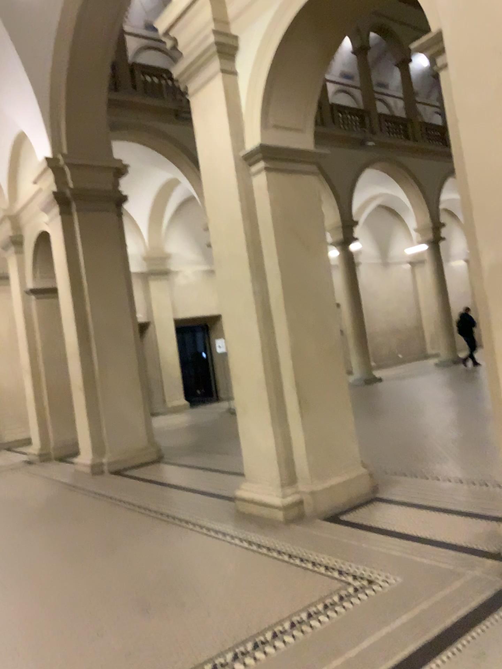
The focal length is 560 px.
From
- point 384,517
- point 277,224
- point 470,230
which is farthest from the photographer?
point 277,224

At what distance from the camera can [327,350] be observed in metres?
4.87

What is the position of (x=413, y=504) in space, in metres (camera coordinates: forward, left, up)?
(4.73, -1.38, -1.50)

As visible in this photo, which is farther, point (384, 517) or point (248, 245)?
point (248, 245)

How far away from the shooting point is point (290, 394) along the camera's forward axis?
188 inches

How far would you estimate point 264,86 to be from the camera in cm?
471

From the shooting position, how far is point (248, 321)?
4.84m

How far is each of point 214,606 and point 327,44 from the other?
4379 millimetres

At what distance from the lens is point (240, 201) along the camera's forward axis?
193 inches

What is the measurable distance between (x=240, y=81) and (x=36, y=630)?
4.40 metres

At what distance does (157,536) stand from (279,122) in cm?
374

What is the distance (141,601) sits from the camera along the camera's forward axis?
360 cm

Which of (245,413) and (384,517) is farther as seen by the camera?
(245,413)

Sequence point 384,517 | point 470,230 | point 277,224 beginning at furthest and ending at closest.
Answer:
point 277,224, point 384,517, point 470,230

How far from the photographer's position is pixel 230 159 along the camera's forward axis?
4.94 m

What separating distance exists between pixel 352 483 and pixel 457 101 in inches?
127

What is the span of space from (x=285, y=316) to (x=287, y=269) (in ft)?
1.37

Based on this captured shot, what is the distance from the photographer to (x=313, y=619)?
3.07 metres

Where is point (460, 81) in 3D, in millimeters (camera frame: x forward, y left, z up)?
(3080, -1158, 1356)

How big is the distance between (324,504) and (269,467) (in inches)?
22.0

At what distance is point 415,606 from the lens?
303cm

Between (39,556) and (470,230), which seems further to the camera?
(39,556)

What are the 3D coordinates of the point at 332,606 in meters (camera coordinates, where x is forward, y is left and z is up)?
(3.18, -0.47, -1.59)
